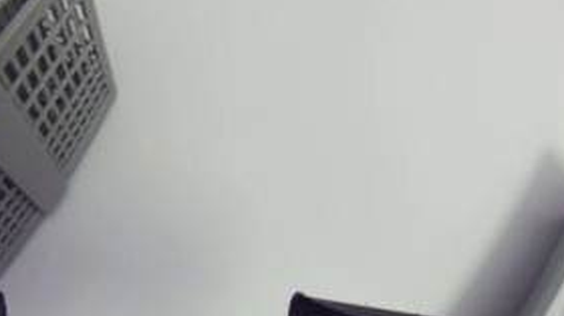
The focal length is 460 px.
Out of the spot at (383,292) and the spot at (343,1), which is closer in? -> spot at (383,292)
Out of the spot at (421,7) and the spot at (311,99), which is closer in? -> spot at (311,99)
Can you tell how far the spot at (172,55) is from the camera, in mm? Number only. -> 266
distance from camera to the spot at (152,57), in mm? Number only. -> 263
